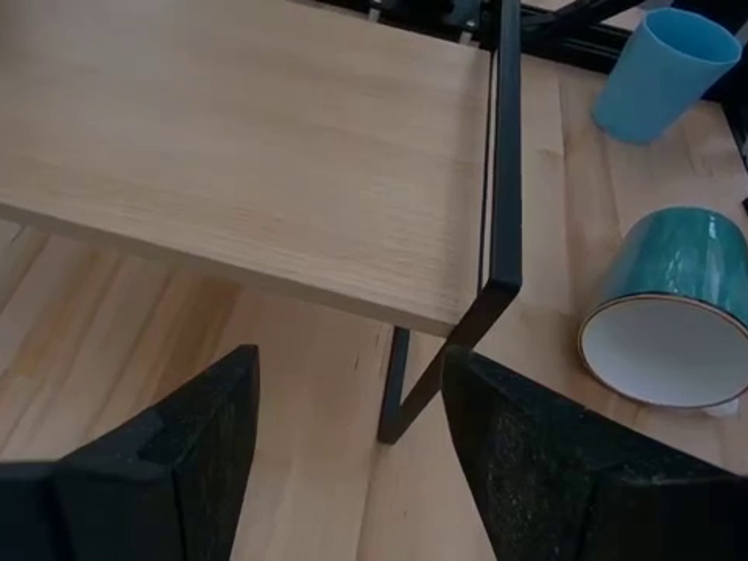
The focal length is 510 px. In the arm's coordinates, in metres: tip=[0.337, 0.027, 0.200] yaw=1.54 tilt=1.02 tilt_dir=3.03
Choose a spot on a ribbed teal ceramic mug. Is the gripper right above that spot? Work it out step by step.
Ribbed teal ceramic mug: pixel (672, 309)
Going straight down, the gripper lands at: (286, 555)
Gap right in the image ~ 0.218 m
Gap up in the image ~ 0.119 m
Image right, in the arm's axes = (cos(yaw), sin(yaw)) = (cos(1.54), sin(1.54)) = (0.031, 1.000)
Image up, in the arm's axes = (-sin(yaw), cos(yaw)) = (-1.000, 0.031)
Move = gap right * image right + gap up * image up = 0.218 * (0.031, 1.000) + 0.119 * (-1.000, 0.031) = (-0.112, 0.222) m
New position = tip + move = (0.337, 0.027) + (-0.112, 0.222) = (0.225, 0.249) m
Length of the move = sqrt((-0.112)**2 + 0.222**2) = 0.249 m
Lined up (within 0.02 m)? 0.249 >= 0.02, so no
